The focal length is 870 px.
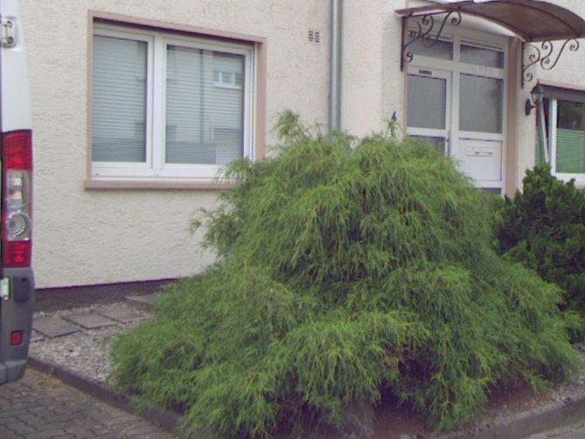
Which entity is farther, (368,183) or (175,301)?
(175,301)

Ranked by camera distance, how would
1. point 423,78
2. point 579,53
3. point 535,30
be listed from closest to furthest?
point 535,30
point 423,78
point 579,53

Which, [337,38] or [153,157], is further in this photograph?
[337,38]

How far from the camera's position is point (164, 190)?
311 inches

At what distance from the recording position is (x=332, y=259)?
4476mm

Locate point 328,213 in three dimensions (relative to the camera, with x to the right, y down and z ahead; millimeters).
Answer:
(185, -28, 4460)

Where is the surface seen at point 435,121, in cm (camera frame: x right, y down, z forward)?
(156, -103, 943)

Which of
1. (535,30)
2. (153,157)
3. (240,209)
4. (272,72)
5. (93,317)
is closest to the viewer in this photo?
(240,209)

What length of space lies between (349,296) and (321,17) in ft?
17.1

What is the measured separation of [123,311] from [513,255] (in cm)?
317

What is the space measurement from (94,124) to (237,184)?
2645mm

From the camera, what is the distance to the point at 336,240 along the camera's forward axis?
4.54m

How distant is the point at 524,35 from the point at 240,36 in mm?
3764

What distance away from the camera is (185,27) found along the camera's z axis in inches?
315

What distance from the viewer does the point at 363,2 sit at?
8940 mm

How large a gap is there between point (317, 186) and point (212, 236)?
997 mm

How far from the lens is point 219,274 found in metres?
4.50

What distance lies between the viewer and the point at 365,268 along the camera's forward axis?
14.9 ft

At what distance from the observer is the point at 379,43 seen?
879 centimetres

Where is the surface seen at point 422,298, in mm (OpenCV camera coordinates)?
(662, 384, 4429)

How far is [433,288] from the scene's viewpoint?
4.39 m

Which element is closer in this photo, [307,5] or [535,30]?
[307,5]

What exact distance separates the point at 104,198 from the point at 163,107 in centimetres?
109
